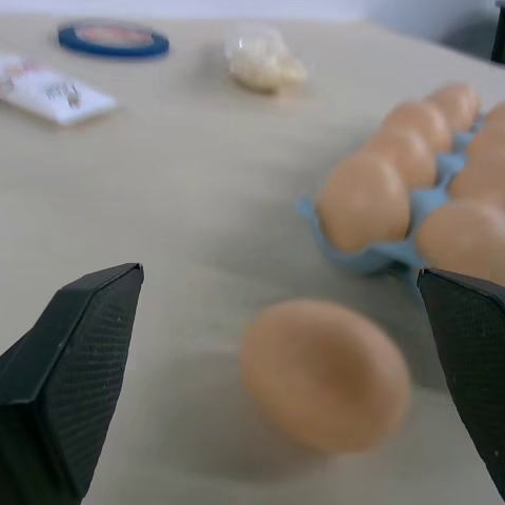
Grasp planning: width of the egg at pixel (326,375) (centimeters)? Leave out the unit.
4.5
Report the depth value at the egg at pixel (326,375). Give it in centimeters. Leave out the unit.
10.4
